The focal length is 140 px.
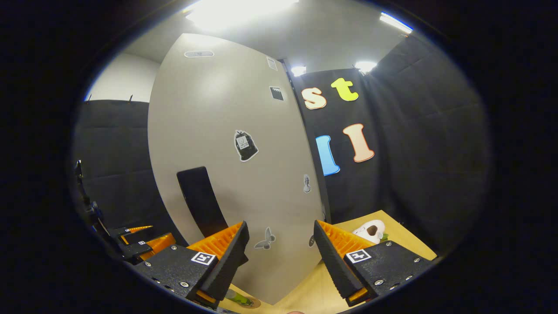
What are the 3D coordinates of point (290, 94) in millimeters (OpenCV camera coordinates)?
(31, -219, 370)

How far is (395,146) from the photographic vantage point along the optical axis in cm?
74.2

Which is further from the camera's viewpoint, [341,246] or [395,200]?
[395,200]

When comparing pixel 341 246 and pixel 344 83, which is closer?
pixel 341 246

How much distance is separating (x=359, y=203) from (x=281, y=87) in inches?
37.96

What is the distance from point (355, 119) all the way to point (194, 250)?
1.166 m

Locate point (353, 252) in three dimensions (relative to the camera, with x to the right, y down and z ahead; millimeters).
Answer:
(51, 72, 66)

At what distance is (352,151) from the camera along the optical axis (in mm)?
920

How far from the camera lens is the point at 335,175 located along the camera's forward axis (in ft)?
3.054

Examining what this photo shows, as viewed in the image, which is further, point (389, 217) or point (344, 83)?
point (344, 83)

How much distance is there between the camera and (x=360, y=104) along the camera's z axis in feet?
3.008

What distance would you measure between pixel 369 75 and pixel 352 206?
1.250 m

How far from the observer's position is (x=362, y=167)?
0.881m

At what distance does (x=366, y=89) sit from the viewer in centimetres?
89.3

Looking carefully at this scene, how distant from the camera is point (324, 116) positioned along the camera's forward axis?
3.333 ft

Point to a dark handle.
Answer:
(198, 199)

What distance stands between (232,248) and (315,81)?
4.529 ft

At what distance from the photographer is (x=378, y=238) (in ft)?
1.306
